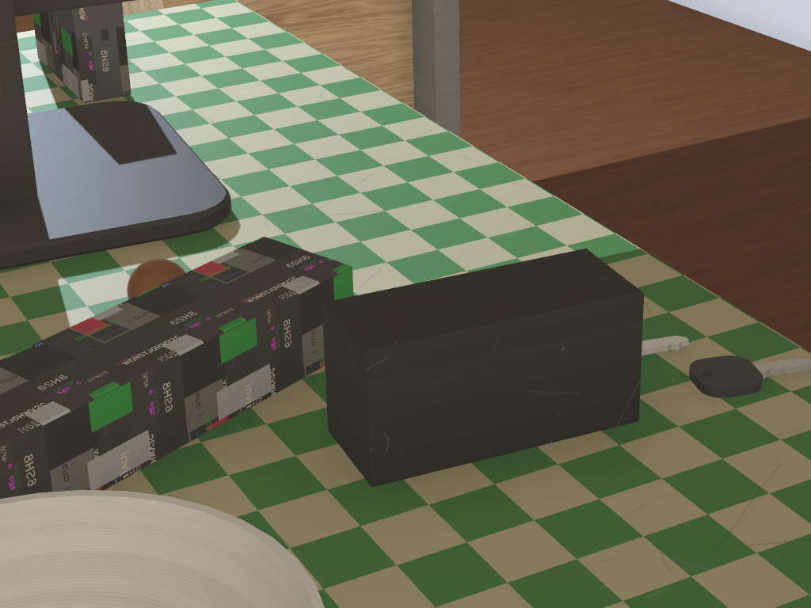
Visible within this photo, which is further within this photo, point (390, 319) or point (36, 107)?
point (36, 107)

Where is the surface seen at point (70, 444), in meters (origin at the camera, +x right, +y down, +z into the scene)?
(-0.109, 0.046, 0.557)

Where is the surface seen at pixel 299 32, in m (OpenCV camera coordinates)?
(-0.142, -0.366, 2.298)

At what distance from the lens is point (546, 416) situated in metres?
0.59

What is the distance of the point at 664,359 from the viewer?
65.0 centimetres

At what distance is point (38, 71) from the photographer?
3.218 feet

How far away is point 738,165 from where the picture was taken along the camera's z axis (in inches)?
119.77

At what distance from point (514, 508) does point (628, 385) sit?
0.228ft

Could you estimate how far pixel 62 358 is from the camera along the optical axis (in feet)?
1.92

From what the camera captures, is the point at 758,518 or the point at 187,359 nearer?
the point at 758,518

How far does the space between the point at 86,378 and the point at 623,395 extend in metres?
0.19

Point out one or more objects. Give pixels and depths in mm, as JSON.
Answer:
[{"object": "block", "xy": [481, 364], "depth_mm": 570}]

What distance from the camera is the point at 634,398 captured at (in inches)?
23.73

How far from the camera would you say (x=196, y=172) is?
2.649 ft

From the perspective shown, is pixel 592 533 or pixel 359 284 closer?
pixel 592 533

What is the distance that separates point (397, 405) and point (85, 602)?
0.12 m

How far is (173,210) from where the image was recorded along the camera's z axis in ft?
2.52

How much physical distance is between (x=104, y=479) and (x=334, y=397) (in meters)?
0.08
